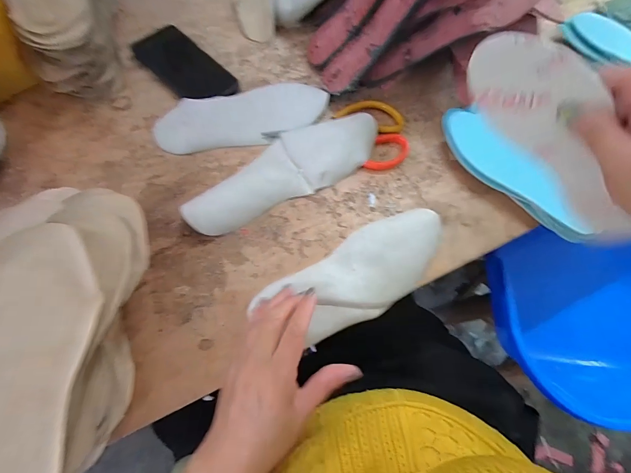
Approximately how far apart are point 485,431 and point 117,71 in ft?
2.093

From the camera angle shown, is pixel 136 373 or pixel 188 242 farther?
pixel 188 242

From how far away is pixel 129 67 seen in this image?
44.8cm

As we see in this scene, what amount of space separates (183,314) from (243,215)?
129 mm

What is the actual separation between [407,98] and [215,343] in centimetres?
42.2

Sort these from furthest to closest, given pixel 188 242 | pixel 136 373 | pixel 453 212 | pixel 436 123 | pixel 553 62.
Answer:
pixel 436 123 → pixel 453 212 → pixel 188 242 → pixel 136 373 → pixel 553 62

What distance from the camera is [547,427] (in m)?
0.944

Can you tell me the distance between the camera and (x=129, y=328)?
31.2 centimetres

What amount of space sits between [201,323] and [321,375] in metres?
0.142

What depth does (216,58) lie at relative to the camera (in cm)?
47.5

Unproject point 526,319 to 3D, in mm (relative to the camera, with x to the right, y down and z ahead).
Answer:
(429, 170, 631)

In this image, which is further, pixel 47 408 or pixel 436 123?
pixel 436 123

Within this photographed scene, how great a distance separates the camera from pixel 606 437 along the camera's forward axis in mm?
950

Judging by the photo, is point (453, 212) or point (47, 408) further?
point (453, 212)

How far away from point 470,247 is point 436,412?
191 millimetres

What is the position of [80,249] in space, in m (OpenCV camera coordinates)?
(-0.201, 0.011, 0.265)

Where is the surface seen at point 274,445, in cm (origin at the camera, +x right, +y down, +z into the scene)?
(-3.2, 16.0, 23.7)

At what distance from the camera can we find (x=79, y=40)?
35.7 cm

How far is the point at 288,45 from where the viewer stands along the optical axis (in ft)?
1.622

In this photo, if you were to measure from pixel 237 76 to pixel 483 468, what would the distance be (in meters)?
0.512

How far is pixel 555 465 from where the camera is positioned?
894 millimetres

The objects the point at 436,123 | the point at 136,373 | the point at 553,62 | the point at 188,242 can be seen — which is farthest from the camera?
the point at 436,123

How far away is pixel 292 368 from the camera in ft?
0.828
